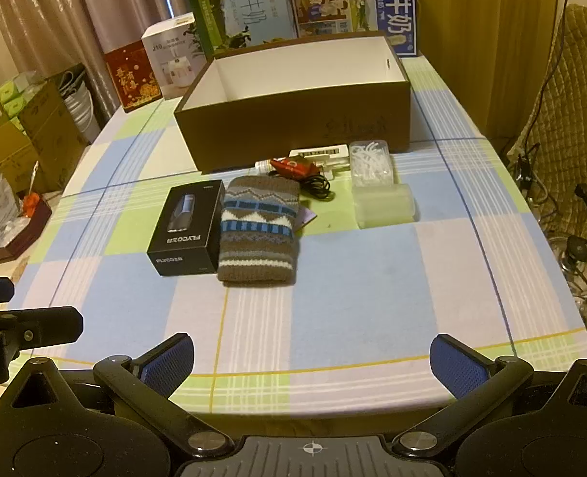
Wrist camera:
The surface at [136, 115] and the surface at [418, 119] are 65.1 centimeters apart.
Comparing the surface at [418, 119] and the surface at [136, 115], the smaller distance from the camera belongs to the surface at [418, 119].
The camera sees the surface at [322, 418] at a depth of 30.4 centimeters.
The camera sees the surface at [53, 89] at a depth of 125.3 centimeters.
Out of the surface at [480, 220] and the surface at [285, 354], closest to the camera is the surface at [285, 354].
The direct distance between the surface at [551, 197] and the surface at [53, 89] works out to 191.9 centimeters.
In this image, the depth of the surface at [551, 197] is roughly 81.5 centimeters.
